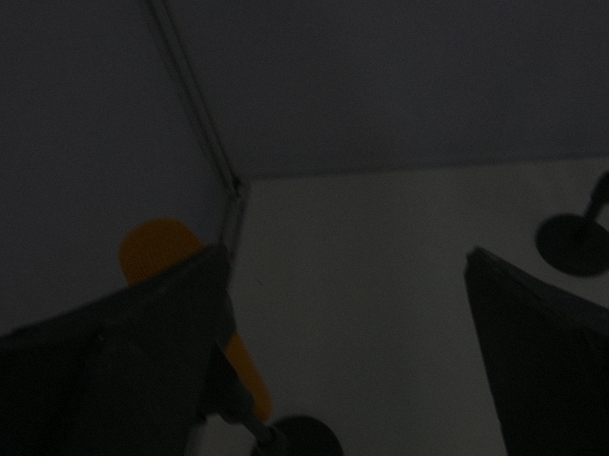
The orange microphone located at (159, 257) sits 12 centimetres from the gripper's fingertips.
